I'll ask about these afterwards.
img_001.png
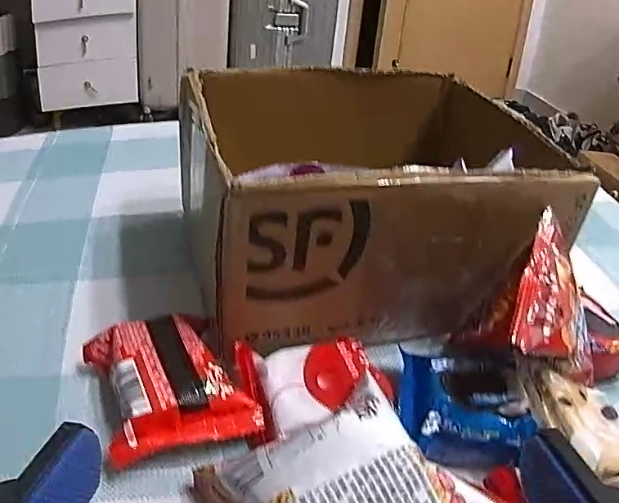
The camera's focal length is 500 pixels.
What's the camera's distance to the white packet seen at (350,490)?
~198 millimeters
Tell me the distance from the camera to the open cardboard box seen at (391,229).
~311 millimeters
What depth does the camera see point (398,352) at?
~371 millimeters
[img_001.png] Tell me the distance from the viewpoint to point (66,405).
~301 millimeters
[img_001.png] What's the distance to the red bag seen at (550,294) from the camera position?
~288 millimeters
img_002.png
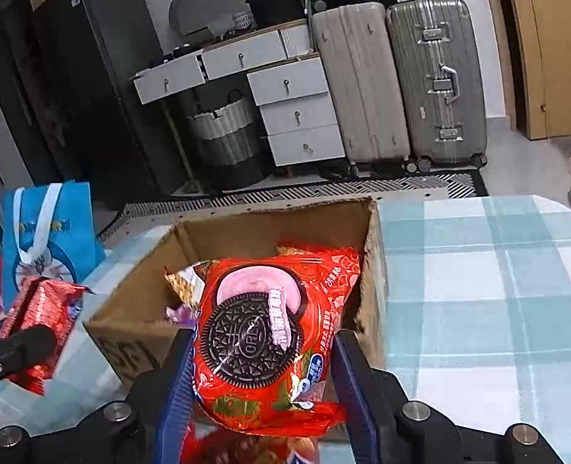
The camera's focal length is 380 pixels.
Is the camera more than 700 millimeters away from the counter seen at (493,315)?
no
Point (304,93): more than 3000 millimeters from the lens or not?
no
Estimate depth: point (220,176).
~2145 millimeters
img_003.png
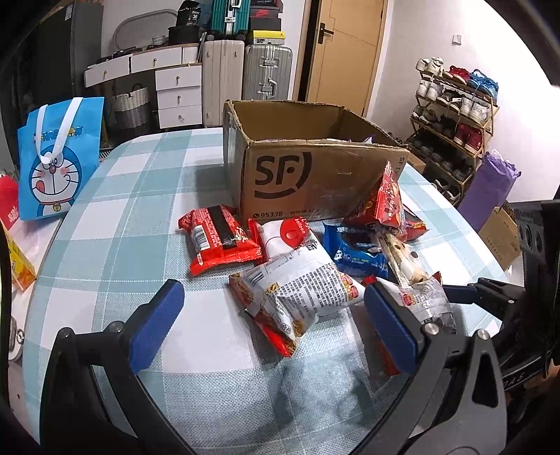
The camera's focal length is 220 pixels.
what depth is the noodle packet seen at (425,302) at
~177 millimeters
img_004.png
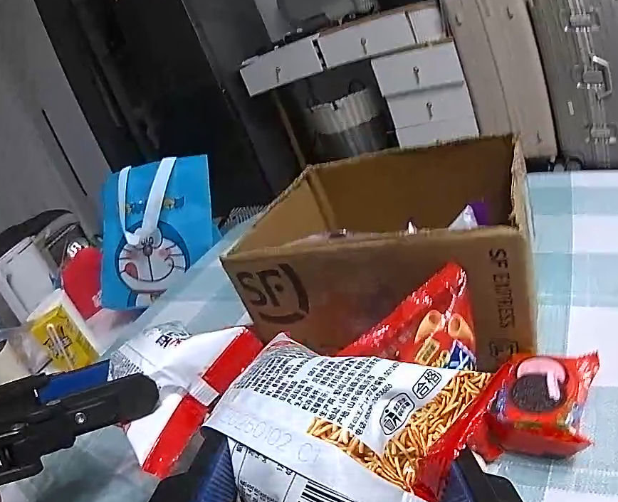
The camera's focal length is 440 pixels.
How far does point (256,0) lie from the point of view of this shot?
~2360 millimeters
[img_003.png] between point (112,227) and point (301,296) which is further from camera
point (112,227)
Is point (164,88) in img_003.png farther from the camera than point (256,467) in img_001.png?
yes
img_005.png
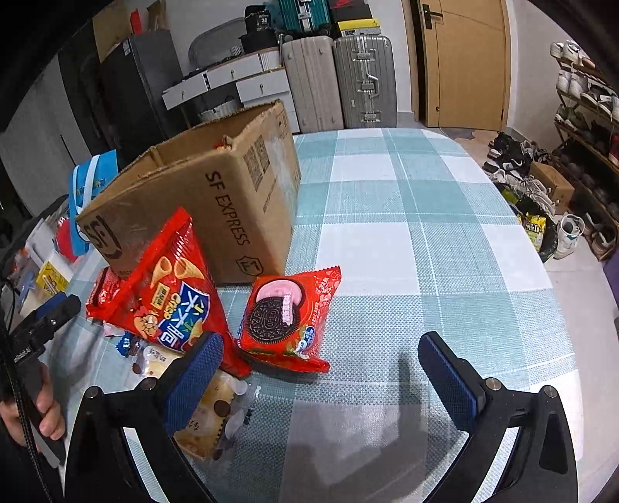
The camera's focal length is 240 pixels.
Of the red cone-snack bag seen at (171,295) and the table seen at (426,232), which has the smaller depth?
the red cone-snack bag
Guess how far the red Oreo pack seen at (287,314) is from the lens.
~141 millimeters
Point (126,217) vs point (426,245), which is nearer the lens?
point (126,217)
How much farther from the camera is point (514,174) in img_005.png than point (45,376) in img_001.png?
644 millimeters
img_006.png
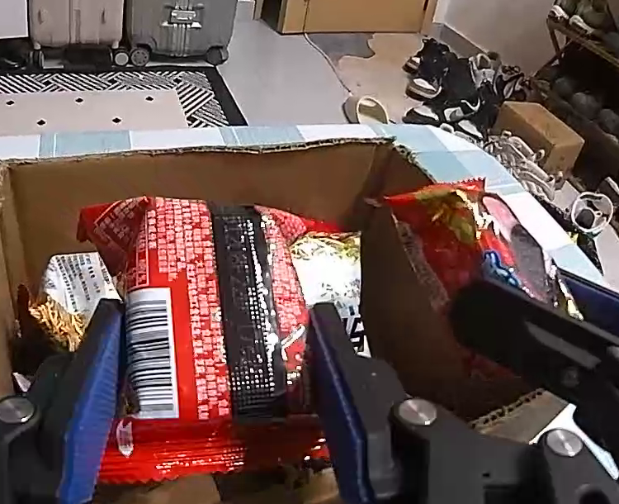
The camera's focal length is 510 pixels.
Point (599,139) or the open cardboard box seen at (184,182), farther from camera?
point (599,139)
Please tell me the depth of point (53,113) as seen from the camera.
~1652 millimeters
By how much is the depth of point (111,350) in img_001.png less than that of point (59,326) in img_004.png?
323 millimeters
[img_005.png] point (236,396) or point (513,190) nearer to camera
point (236,396)
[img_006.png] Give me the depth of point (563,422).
~348 millimeters
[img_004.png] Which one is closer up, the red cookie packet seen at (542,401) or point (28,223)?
the red cookie packet seen at (542,401)
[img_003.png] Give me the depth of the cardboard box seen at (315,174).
~291 millimeters
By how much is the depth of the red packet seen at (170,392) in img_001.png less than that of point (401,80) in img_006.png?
2308 millimeters
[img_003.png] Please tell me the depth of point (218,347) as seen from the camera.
~201 millimeters
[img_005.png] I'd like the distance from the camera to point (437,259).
~185 millimeters
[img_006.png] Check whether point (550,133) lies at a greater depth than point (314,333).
yes
